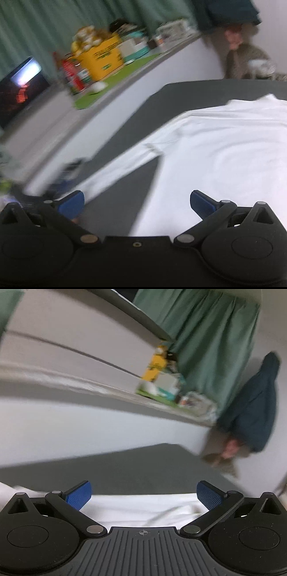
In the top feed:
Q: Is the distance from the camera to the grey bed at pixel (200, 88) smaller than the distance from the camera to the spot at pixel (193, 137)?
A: nope
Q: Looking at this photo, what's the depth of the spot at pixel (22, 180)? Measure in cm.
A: about 43.1 cm
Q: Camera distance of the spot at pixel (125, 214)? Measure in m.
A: about 0.326 m
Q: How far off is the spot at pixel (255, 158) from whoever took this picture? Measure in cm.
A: about 28.9 cm
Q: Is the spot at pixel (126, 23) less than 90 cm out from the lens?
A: nope
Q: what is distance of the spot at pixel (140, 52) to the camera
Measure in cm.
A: about 103.1 cm
